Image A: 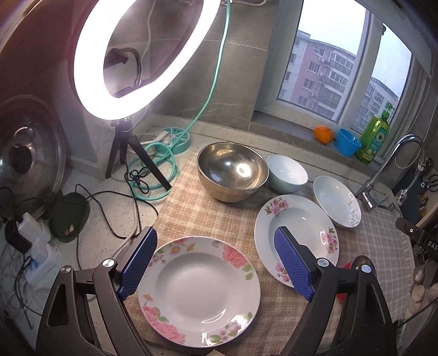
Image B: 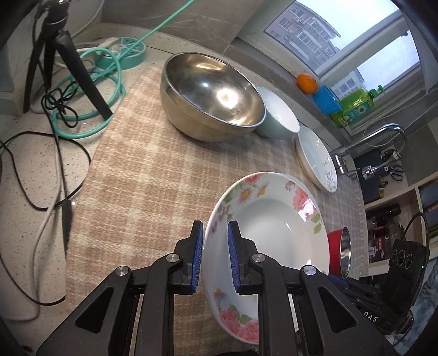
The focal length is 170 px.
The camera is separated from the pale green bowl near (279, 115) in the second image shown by 30.5 cm.
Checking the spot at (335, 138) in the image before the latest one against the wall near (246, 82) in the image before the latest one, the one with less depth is the wall near (246, 82) in the image before the latest one.
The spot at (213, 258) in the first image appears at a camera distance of 25.3 cm.
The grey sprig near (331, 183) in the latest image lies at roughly 37.0 cm from the camera.
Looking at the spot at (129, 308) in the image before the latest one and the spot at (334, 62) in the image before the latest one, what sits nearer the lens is the spot at (129, 308) in the image before the latest one.
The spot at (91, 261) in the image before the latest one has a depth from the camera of 24.2 cm.
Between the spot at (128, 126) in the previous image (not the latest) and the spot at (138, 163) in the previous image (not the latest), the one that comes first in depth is the spot at (128, 126) in the previous image (not the latest).
